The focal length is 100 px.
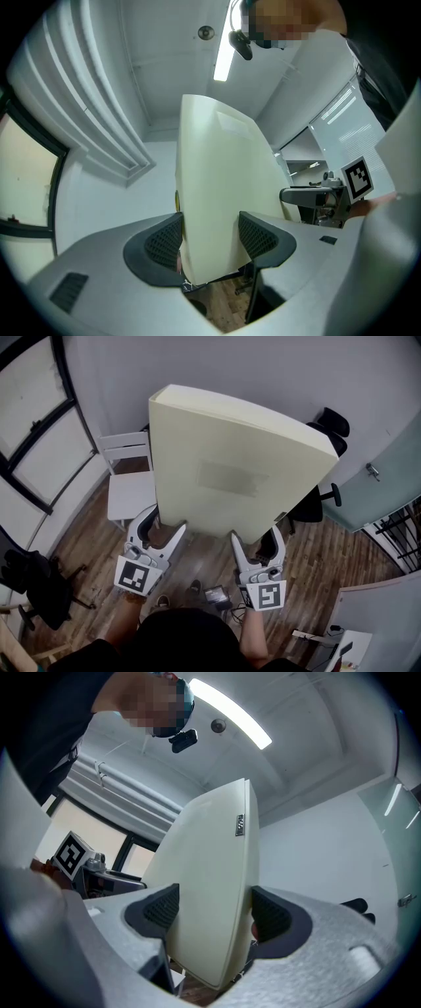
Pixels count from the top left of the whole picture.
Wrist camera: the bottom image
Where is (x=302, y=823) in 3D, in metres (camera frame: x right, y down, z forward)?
(1.303, -0.212, 1.131)

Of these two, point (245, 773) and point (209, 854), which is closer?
point (209, 854)

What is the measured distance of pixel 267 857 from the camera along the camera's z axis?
1.44m

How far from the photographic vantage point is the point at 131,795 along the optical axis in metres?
1.22

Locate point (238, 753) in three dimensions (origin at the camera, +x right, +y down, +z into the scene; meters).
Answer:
(0.459, -1.516, 1.403)

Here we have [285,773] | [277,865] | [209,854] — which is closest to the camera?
[209,854]

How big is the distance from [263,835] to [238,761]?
4.807 feet

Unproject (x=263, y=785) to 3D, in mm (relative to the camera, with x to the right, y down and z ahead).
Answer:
(1083, -1109, 1774)

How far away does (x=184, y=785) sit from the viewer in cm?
190.6

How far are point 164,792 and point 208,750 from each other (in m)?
1.11

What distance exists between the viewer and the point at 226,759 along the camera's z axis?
153.0 cm

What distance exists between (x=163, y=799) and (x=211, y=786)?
40.90 inches

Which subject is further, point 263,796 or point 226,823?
point 263,796

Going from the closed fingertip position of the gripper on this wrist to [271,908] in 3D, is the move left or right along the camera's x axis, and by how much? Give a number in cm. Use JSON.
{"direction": "right", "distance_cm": 5.0}

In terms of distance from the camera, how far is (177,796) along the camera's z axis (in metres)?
1.76

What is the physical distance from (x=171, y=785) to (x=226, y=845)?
2.12m

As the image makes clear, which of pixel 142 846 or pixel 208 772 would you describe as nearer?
pixel 142 846

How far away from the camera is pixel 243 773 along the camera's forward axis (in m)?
1.69

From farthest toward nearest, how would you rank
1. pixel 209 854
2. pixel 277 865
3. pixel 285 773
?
pixel 285 773 > pixel 277 865 > pixel 209 854

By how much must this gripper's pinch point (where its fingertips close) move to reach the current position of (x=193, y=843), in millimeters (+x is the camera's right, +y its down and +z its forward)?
(-17, -46, 20)

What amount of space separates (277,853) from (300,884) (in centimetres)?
54.2

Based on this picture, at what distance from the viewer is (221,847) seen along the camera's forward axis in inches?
4.15

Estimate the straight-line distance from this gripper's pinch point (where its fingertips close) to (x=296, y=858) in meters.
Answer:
1.45

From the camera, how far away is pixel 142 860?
1341 millimetres

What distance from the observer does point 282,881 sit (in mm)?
1084

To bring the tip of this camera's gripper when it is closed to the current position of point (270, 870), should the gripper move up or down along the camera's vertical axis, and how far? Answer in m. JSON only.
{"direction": "down", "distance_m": 0.407}

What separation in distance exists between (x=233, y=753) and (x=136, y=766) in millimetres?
1885
